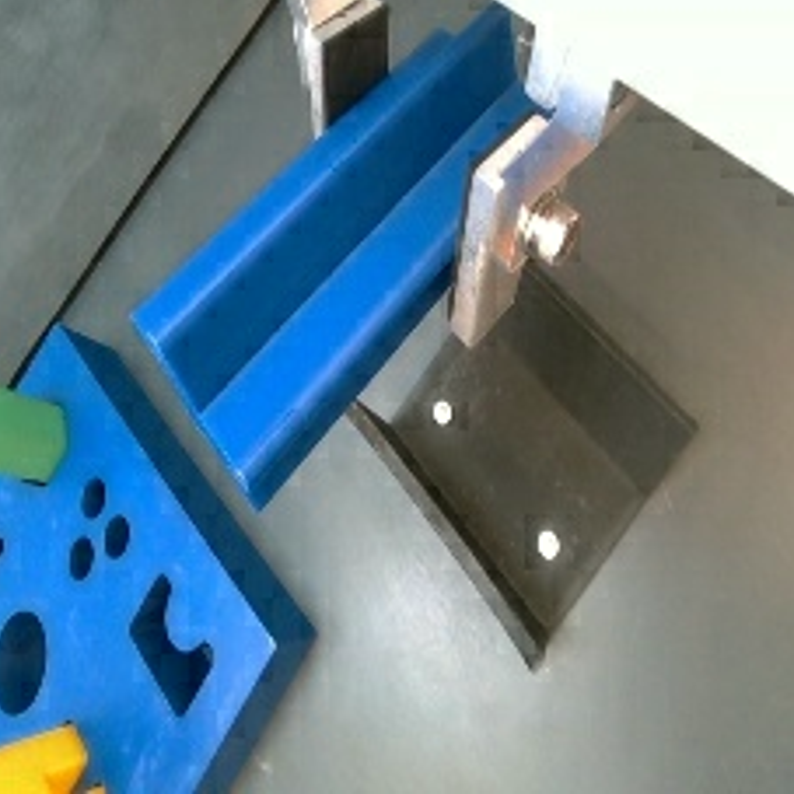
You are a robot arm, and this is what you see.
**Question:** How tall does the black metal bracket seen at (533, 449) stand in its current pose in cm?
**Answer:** Around 6.2 cm

